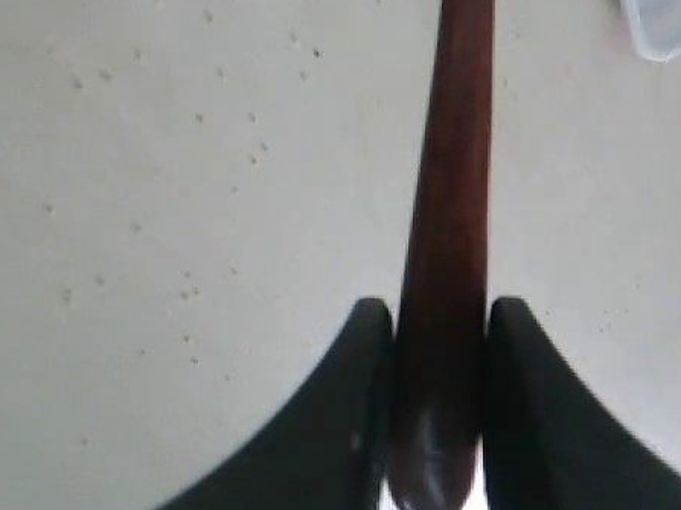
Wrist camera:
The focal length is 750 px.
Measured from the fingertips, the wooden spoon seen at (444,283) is 0.019 m away.
